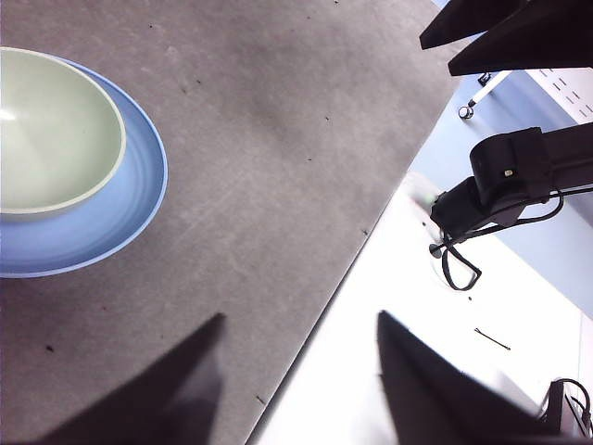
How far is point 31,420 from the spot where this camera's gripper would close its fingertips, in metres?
0.244

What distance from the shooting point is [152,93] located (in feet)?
1.388

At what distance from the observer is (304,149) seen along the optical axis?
1.632 feet

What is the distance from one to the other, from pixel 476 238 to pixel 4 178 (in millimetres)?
543

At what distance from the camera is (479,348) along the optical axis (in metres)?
0.495

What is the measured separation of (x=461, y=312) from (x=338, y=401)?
0.213 metres

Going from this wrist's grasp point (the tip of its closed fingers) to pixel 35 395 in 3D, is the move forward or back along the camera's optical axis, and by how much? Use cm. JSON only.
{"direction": "forward", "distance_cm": 15.0}

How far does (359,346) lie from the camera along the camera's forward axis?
1.355 ft

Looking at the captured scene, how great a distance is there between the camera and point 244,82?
49.6cm

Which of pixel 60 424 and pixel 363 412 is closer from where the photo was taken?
pixel 60 424

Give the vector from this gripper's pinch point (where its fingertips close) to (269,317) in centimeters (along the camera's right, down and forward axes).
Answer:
(-3.2, 5.5, 25.5)

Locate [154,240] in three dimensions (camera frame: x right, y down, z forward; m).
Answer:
(-0.127, 0.015, 0.360)

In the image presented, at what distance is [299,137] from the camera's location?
50.3 cm

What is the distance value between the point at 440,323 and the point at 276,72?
364mm

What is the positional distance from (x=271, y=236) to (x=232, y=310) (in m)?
0.088

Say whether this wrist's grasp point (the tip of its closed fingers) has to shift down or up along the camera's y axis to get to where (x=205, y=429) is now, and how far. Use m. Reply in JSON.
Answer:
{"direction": "down", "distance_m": 0.019}

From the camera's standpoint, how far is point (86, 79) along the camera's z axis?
13.14 inches

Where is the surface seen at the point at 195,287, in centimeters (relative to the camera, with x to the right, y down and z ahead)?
(-9.1, 5.5, 35.8)

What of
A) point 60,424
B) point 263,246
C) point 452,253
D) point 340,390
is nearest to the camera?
point 60,424

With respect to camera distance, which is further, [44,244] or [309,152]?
[309,152]

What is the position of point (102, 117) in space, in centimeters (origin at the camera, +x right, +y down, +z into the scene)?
(-16.4, -8.6, 34.5)

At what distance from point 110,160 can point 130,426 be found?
11.88 inches

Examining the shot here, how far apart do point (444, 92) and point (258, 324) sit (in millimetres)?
557

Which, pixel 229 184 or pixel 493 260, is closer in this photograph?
pixel 229 184

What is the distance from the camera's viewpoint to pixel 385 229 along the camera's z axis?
509 millimetres

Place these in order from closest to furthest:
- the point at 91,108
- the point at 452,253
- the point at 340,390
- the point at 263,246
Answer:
the point at 91,108, the point at 340,390, the point at 263,246, the point at 452,253

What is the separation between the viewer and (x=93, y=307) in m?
0.313
